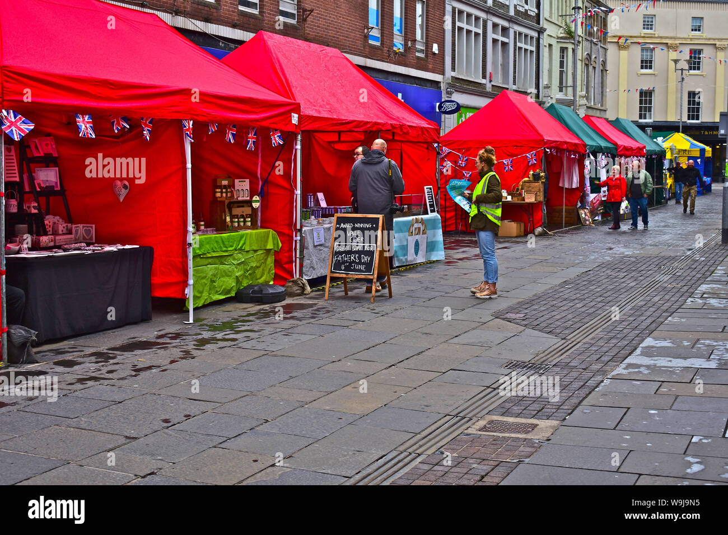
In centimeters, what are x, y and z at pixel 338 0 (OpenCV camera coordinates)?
(-61, -641, 2038)

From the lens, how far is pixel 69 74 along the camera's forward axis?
8.29 meters

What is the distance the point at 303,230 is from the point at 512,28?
24.7 meters

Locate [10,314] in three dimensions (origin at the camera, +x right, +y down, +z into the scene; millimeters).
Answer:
(-3413, 457, 8219)

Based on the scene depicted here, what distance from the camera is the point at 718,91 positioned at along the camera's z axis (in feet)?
217

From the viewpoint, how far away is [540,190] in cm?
2212

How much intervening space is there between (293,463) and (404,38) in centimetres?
2079

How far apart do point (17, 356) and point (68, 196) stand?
3.43 meters

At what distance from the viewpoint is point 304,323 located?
1020 centimetres

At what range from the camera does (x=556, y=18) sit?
41.4 meters

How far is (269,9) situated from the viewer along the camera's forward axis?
17703mm

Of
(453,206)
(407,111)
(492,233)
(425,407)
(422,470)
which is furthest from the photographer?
(453,206)

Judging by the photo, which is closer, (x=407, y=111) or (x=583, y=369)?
(x=583, y=369)

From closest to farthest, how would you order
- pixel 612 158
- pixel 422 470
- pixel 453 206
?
pixel 422 470
pixel 453 206
pixel 612 158

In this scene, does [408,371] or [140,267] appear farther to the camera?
[140,267]

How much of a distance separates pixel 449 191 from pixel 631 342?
891cm

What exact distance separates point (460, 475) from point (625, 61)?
66.0 meters

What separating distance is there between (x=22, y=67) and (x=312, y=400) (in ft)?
13.4

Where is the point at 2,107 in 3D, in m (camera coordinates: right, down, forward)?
(-3.20, -1.42, 7.53)

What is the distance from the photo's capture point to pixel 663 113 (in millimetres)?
67125

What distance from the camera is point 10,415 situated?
632cm

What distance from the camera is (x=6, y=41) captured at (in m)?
8.06

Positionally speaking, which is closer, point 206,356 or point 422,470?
point 422,470
